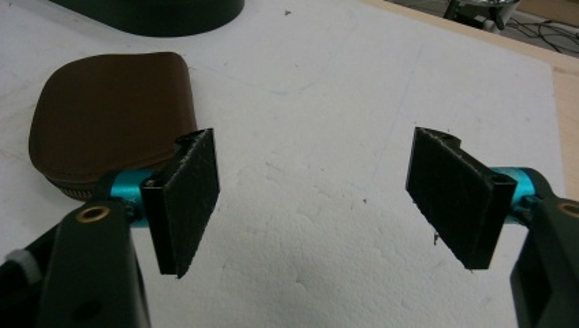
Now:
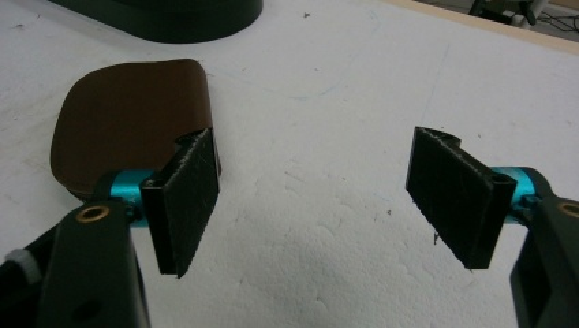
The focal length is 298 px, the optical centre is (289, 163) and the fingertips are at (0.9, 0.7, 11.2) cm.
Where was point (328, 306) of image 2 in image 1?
[307, 288]
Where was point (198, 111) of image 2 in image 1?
[182, 104]
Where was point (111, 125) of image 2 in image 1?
[92, 116]
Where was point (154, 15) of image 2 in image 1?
[135, 7]
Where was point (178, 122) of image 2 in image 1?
[162, 114]
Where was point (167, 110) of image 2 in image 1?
[150, 101]
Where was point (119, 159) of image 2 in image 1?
[101, 149]
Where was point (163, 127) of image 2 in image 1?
[146, 119]
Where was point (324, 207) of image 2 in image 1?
[303, 196]
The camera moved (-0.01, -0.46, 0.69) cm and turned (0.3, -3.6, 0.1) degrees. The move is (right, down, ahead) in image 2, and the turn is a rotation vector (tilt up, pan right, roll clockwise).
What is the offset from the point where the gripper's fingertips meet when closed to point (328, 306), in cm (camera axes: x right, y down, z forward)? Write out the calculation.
In image 1: (307, 288)
Lens distortion: small, but the parallax is too slight for a reliable depth
Depth: about 13.8 cm
Right of the camera = (x - centre x) * depth / focal length = (328 - 289) * 13.8 / 298 = 1.8 cm
Down from the camera = (y - centre y) * depth / focal length = (306 - 163) * 13.8 / 298 = 6.6 cm
From the fingertips = (right, down, depth) - fingertips = (1.8, 6.6, 13.8) - (0.9, 0.7, 11.2) = (0.9, 5.9, 2.6) cm
Between the fingers? no
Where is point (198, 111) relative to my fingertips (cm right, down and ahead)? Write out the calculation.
In image 1: (182, 104)
Lens distortion: small
Corrected for the turn = (182, 104) rotated by (-0.3, 3.6, -0.1) degrees = (203, 107)
Disparity in x = 203 - 198 = 5 px, too small to triangulate
Depth: about 17.7 cm
Right of the camera = (x - centre x) * depth / focal length = (198 - 289) * 17.7 / 298 = -5.4 cm
Down from the camera = (y - centre y) * depth / focal length = (111 - 163) * 17.7 / 298 = -3.1 cm
From the fingertips = (right, down, depth) - fingertips = (-5.4, -3.1, 17.7) - (0.9, 0.7, 11.2) = (-6.3, -3.8, 6.5) cm
Between the fingers? no
